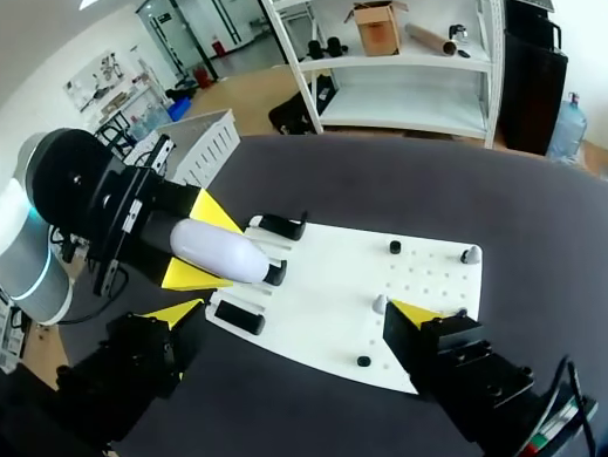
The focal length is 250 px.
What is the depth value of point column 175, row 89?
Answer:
About 333.0 centimetres.
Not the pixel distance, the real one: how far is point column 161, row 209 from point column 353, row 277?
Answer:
About 19.3 centimetres.
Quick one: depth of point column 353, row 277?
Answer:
About 25.4 centimetres.
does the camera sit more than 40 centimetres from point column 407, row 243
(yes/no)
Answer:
No.
